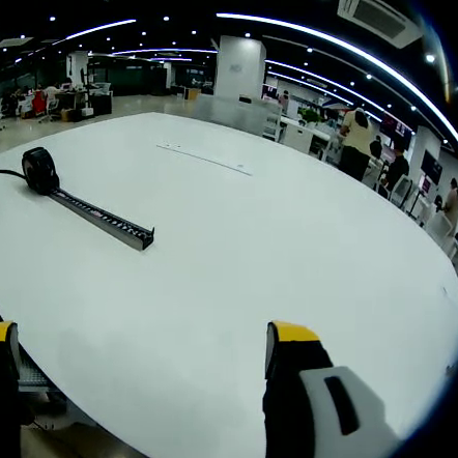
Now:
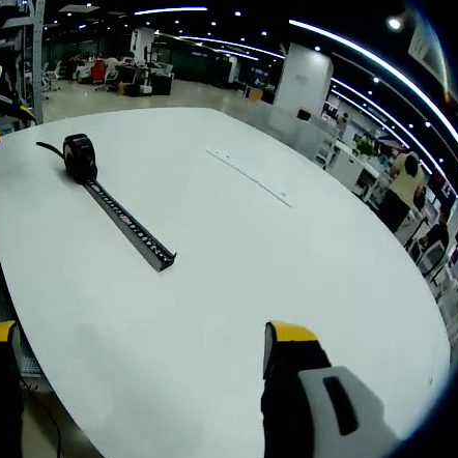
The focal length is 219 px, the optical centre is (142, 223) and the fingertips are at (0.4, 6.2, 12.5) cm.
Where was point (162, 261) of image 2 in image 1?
[143, 239]
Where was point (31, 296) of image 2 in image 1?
[18, 308]
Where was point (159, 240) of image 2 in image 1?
[133, 223]
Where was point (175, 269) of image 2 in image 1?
[157, 246]
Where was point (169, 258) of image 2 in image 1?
[148, 235]
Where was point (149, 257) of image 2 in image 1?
[128, 240]
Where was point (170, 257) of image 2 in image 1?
[149, 234]
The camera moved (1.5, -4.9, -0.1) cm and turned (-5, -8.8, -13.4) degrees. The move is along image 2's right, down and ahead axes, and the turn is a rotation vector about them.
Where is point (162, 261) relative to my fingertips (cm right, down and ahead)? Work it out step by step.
Match in image 1: (143, 239)
Lens distortion: small
Corrected for the turn = (143, 239) rotated by (5, 8.8, 13.4) degrees = (175, 224)
Parallax in y = 224 - 261 = -37 px
Pixels from centre = 224 - 223 = 1 px
Depth = (focal length * move down - pixels from centre * move ahead) / parallax = (219 * (-4.9) - 1 * (-0.1)) / (-37) = (-1073.1 - (-0.1)) / (-37) = -1073 / (-37) = 29.0 cm
Right of the camera = (x - centre x) * depth / focal length = (162 - 142) * 29.0 / 219 = 2.6 cm
Down from the camera = (y - centre y) * depth / focal length = (261 - 223) * 29.0 / 219 = 5.0 cm
Offset = (right, down, depth) - fingertips = (2.6, 5.0, 29.0) - (0.4, 6.2, 12.5) = (2.2, -1.2, 16.5) cm
Is that point where the fingertips would close? no
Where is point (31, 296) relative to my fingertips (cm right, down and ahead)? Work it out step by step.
Match in image 1: (18, 308)
Lens distortion: too large to triangulate
Depth by eye ~ 23.9 cm
Right of the camera ~ -13.9 cm
Down from the camera ~ 9.2 cm
Offset = (right, down, depth) - fingertips = (-13.9, 9.2, 23.9) - (0.4, 6.2, 12.5) = (-14.3, 3.0, 11.4) cm
Is that point where the fingertips would close? no
